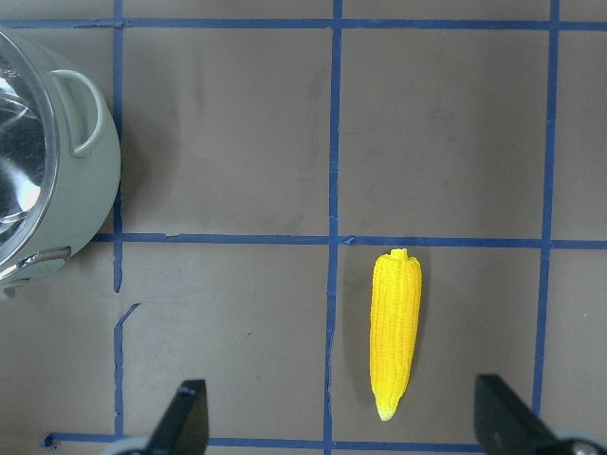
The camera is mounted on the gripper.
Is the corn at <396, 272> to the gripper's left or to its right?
right
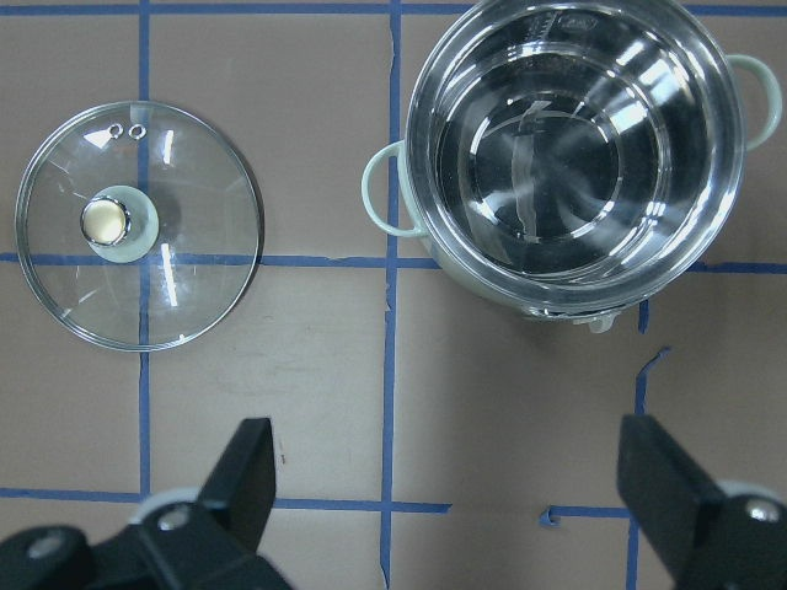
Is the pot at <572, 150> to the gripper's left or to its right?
right
